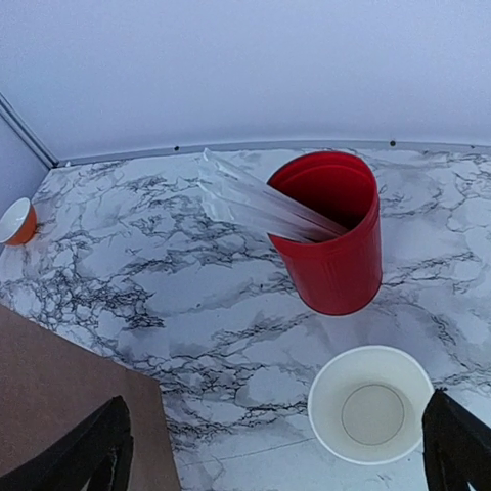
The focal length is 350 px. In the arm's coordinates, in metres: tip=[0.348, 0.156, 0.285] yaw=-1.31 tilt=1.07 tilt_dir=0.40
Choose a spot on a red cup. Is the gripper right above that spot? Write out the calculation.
Red cup: pixel (336, 273)
Spot straight below the gripper: (333, 440)
Error right in the picture: about 0.012 m
Error up in the picture: about 0.143 m
Picture right, in the arm's axes = (cos(yaw), sin(yaw)) = (cos(-1.31), sin(-1.31)) = (0.258, -0.966)
Picture up, in the arm's axes = (-sin(yaw), cos(yaw)) = (0.966, 0.258)
Move = error right * picture right + error up * picture up = 0.012 * (0.258, -0.966) + 0.143 * (0.966, 0.258) = (0.141, 0.025) m
Goal = tip + move = (0.348, 0.156) + (0.141, 0.025) = (0.489, 0.181) m
Distance to move = sqrt(0.141^2 + 0.025^2) = 0.143 m
Lined up (within 0.02 m)? 0.143 >= 0.02, so no
